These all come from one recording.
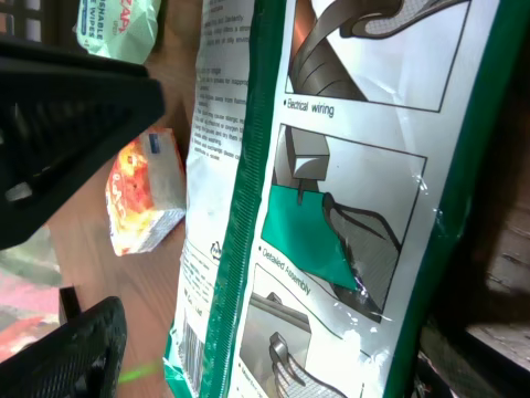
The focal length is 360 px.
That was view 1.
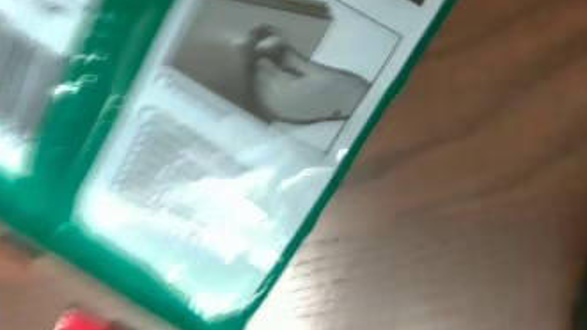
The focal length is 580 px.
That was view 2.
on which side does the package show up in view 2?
Left.
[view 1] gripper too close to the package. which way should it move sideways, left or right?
Left.
